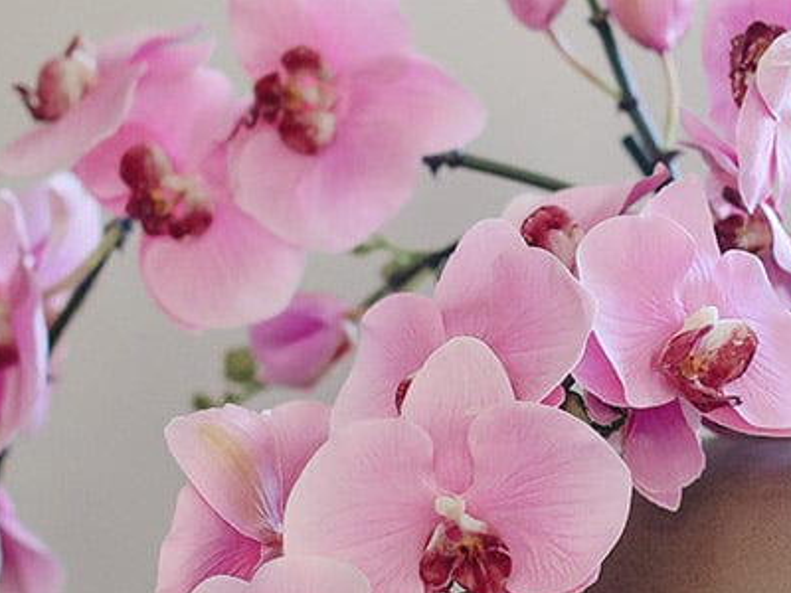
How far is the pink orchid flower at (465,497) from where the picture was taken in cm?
about 102 cm
